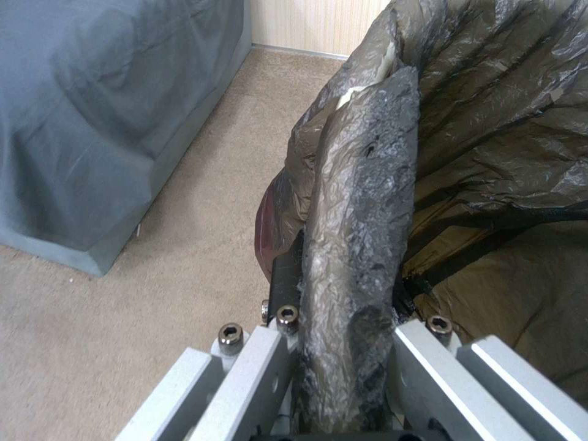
farther of point 233,107 and point 137,220: Point 233,107
distance between point 19,364 and point 40,19: 42.5 centimeters
nearer the camera, point 245,41 or point 111,63: Point 111,63
